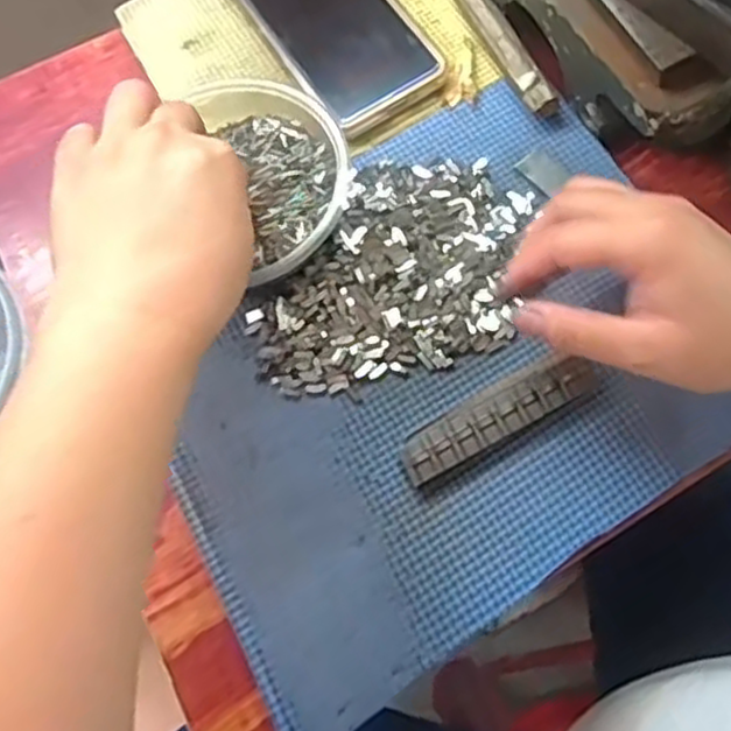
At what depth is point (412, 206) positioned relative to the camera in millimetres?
426

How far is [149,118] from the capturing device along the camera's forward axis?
0.355 m

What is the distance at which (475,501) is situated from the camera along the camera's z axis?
39.1 cm

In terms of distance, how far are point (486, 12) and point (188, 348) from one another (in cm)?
27.0

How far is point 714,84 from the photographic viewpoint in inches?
14.22

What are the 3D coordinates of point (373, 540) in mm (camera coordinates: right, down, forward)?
(6, 76, 394)

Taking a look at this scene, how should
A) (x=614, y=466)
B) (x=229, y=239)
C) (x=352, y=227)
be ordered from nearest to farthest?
(x=229, y=239) → (x=614, y=466) → (x=352, y=227)

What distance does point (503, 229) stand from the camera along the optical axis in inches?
16.51

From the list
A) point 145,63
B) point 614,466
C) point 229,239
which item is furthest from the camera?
point 145,63

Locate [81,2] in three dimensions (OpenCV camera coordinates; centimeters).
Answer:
(-23.6, -30.5, 69.3)

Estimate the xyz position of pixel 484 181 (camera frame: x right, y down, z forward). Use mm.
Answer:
(64, -99, 434)

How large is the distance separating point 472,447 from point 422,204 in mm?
127

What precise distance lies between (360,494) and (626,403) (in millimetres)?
131

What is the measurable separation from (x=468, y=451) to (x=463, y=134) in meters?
0.177

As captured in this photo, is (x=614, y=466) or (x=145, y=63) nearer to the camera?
(x=614, y=466)

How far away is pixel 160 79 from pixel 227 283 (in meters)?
0.212

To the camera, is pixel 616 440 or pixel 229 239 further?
pixel 616 440

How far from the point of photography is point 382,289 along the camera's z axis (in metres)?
0.415

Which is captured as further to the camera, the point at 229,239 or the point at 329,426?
the point at 329,426

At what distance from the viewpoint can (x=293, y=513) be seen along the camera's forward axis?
15.92 inches

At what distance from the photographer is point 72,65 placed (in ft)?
1.671

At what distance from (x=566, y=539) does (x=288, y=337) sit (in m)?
0.161

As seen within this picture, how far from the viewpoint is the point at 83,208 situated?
33.8cm
